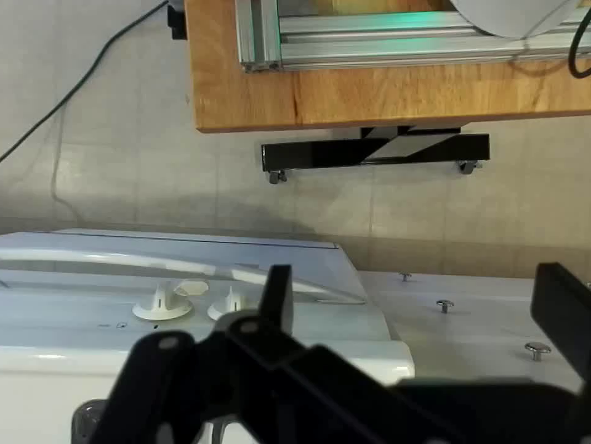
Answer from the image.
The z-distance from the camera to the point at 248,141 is 133.5 cm.
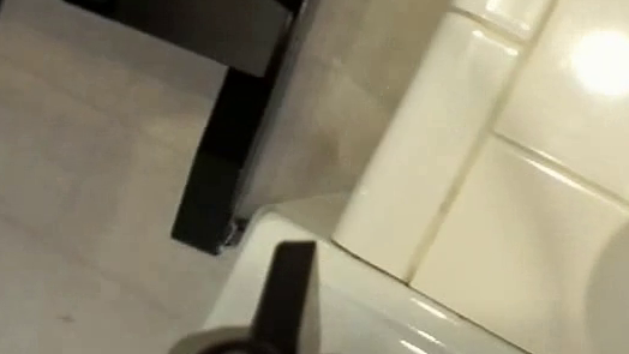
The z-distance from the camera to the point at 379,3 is 134.0 cm.
